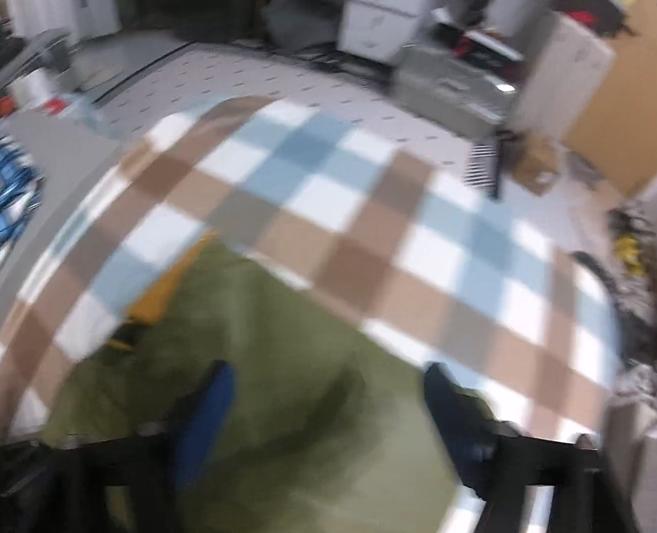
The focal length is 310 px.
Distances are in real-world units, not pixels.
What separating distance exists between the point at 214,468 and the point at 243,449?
0.084ft

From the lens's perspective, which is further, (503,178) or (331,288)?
(503,178)

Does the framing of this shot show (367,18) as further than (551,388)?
Yes

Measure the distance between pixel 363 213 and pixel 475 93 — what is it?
1.024 m

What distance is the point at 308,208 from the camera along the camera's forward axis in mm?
306

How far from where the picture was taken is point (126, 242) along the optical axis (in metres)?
0.258

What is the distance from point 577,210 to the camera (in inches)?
44.17

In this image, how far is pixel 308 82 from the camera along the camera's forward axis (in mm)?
1257

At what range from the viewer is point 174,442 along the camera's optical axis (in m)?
0.062

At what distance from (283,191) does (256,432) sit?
22.9 centimetres

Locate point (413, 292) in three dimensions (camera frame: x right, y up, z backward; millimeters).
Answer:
(79, -24, -278)

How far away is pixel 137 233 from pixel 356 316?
227 mm

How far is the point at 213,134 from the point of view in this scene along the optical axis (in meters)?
0.345

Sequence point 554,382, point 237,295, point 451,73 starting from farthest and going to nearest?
point 451,73, point 554,382, point 237,295

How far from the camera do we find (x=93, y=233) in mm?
252

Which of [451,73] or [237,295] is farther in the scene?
[451,73]

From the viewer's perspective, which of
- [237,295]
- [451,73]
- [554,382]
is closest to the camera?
[237,295]

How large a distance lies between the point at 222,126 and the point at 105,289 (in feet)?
0.802

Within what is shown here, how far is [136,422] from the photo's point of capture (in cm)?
16.8

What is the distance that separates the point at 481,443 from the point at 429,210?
0.300 meters

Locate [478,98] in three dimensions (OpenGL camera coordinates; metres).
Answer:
(0.571, 0.650, -0.957)

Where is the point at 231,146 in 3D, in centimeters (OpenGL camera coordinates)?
(-11.6, 14.4, -33.7)

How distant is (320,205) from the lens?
0.310m
